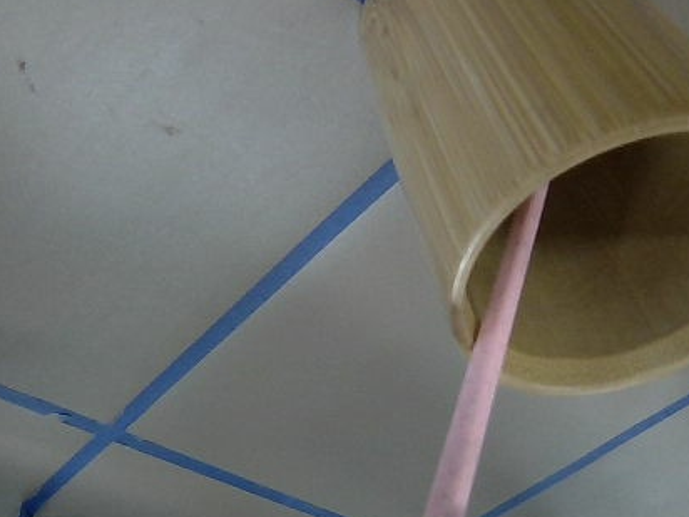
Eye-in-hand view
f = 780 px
camera range to the spot at x=532, y=186 (centimeters) = 15
camera range to the spot at x=684, y=271 (centimeters) = 21
camera range to the spot at x=604, y=467 (centimeters) = 47
camera range to the spot at x=509, y=481 (centimeters) = 47
camera range to the spot at x=355, y=52 (centimeters) = 27
camera range to the spot at x=500, y=164 (centimeters) = 16
the spot at x=347, y=49 observed depth (centimeters) = 27
